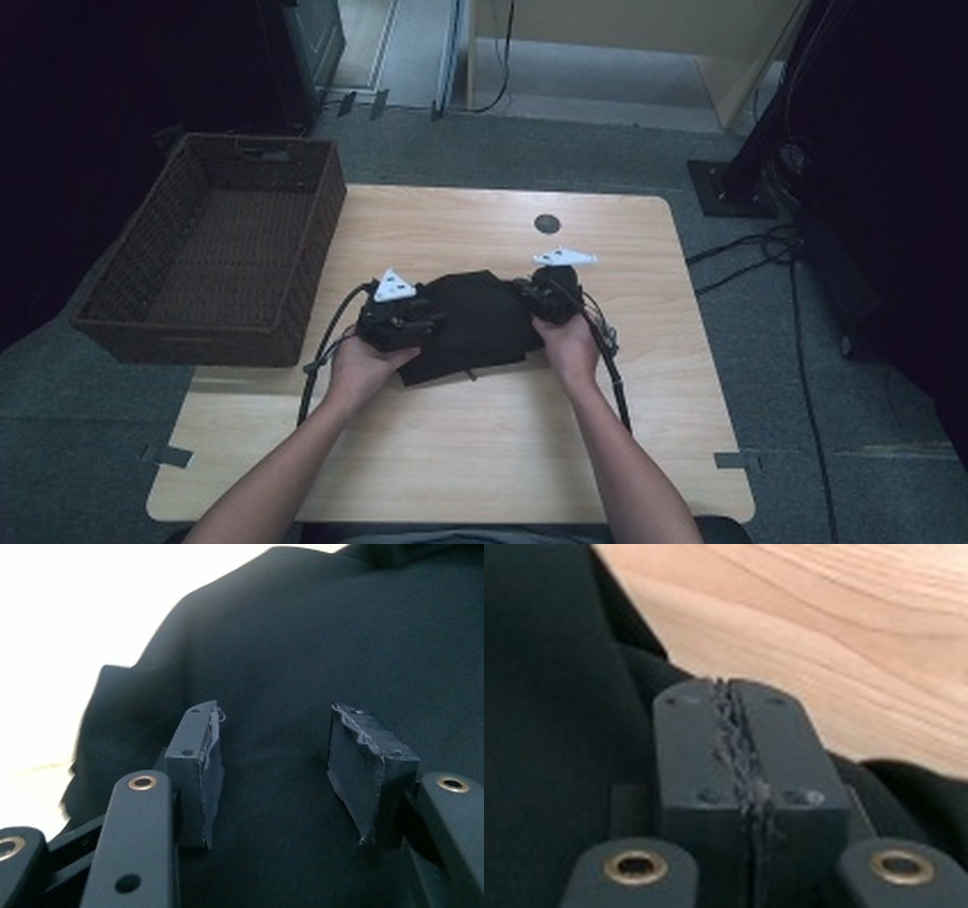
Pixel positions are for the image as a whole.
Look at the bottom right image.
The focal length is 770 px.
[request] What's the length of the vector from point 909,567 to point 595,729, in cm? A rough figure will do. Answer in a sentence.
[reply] As the crow flies, point 909,567 to point 595,729 is 10 centimeters.
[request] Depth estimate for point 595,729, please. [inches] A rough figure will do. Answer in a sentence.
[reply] The depth of point 595,729 is 6 inches.
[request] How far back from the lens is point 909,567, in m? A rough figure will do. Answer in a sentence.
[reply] Point 909,567 has a depth from the camera of 0.20 meters.
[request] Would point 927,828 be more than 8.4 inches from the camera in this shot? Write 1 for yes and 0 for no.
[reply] 0
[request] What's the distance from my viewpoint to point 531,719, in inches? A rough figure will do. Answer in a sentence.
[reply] The distance from the camera to point 531,719 is 6 inches.
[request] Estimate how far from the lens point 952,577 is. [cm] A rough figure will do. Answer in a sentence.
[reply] The depth of point 952,577 is 20 centimeters.
